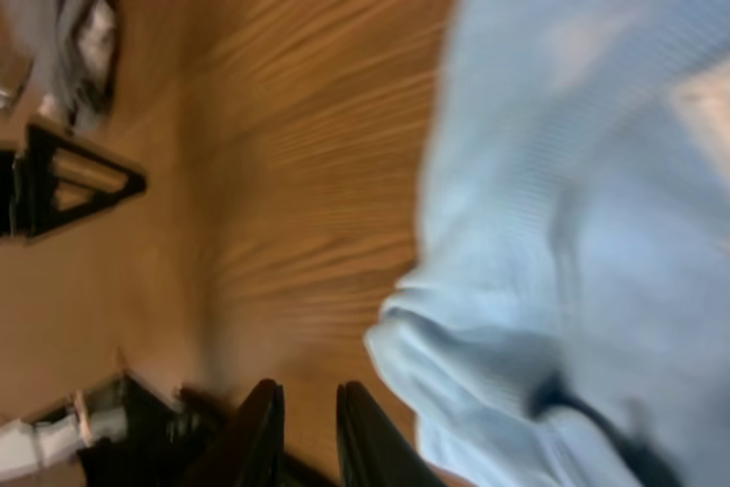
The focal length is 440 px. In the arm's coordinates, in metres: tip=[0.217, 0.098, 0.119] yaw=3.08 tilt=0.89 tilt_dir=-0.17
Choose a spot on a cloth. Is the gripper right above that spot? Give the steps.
Cloth: at (575, 284)
Spot straight below the gripper: (568, 259)
Gap right in the picture: about 0.005 m
Gap up in the picture: about -0.010 m
Picture right, in the arm's axes = (cos(yaw), sin(yaw)) = (cos(3.08), sin(3.08)) = (-0.998, 0.062)
Picture up, in the arm's axes = (-sin(yaw), cos(yaw)) = (-0.062, -0.998)
Move = gap right * picture right + gap up * picture up = 0.005 * (-0.998, 0.062) + (-0.010) * (-0.062, -0.998) = (-0.004, 0.010) m
New position = tip + move = (0.217, 0.098) + (-0.004, 0.010) = (0.213, 0.108) m
Length of the move = sqrt((-0.004)^2 + 0.010^2) = 0.011 m
Lined up (within 0.02 m)? 0.011 < 0.02, so yes
